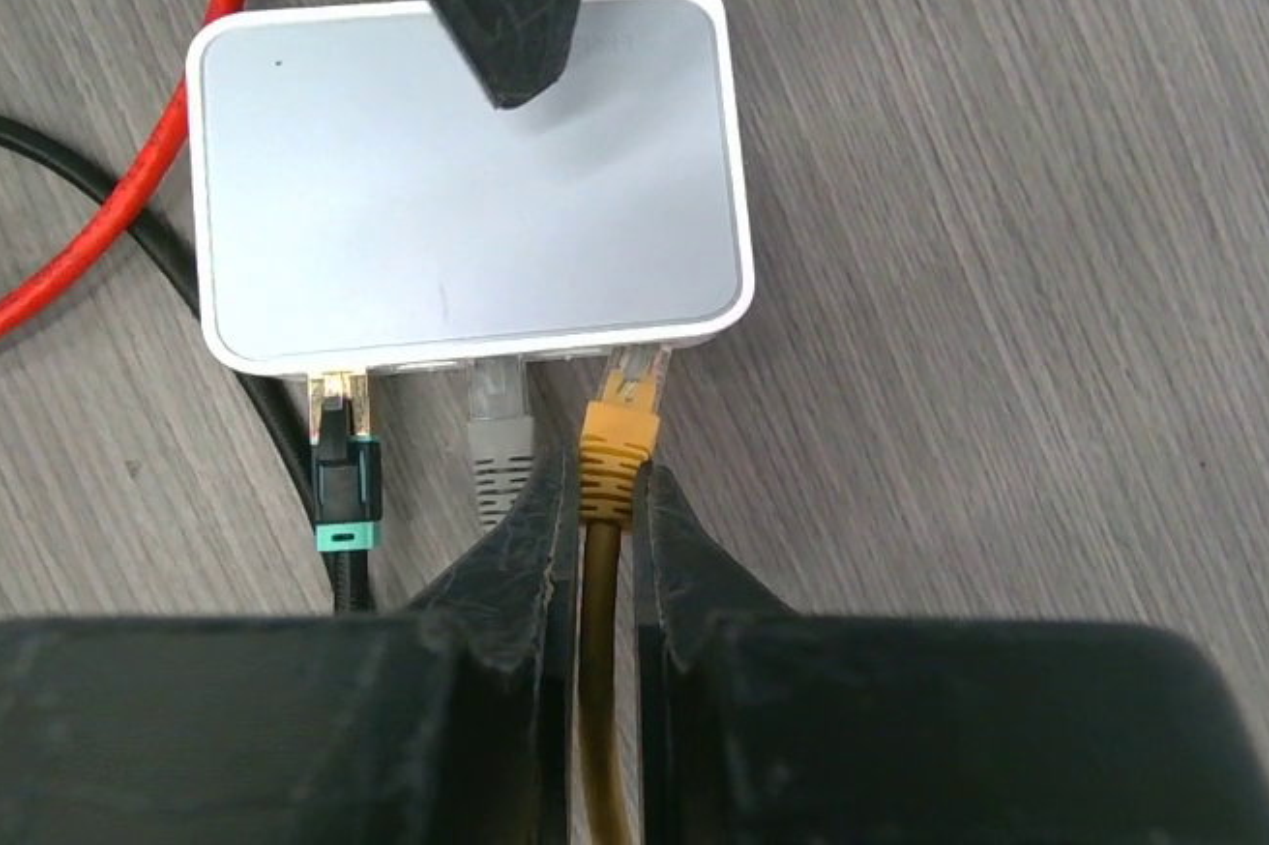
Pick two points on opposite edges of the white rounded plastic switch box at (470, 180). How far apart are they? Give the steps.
True size ~ 10.3 cm
Edge pixels: (195, 199), (739, 163)
Apparent size = sqrt((739 - 195)**2 + (199 - 163)**2) = 545 px
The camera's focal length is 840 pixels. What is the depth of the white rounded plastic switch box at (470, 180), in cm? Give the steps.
Depth = focal length * true size / apparent size = 840 * 10.3 / 545 = 15.9 cm
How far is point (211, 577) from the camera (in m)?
0.180
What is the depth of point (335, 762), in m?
0.031
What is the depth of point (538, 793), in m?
0.061
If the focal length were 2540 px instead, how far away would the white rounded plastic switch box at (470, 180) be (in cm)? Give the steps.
Depth = focal length * true size / apparent size = 2540 * 10.3 / 545 = 48.0 cm
